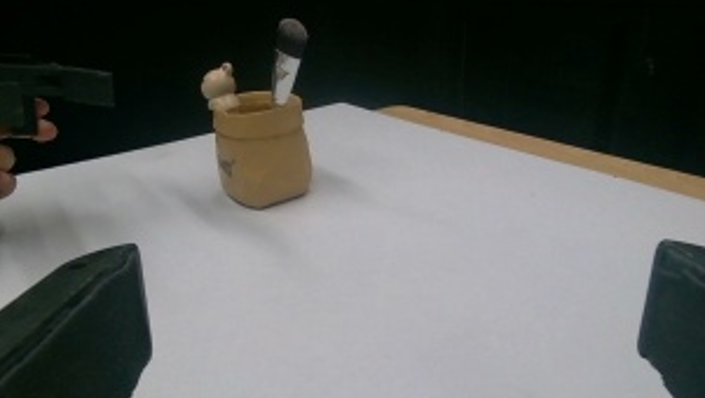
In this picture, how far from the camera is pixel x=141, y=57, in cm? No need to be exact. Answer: 85 cm
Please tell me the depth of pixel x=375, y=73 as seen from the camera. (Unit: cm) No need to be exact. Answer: 131 cm
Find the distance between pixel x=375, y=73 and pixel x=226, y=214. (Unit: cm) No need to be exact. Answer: 98 cm
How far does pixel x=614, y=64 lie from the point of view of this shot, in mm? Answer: 1437 mm
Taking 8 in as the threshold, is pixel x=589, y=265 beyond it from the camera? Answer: Yep
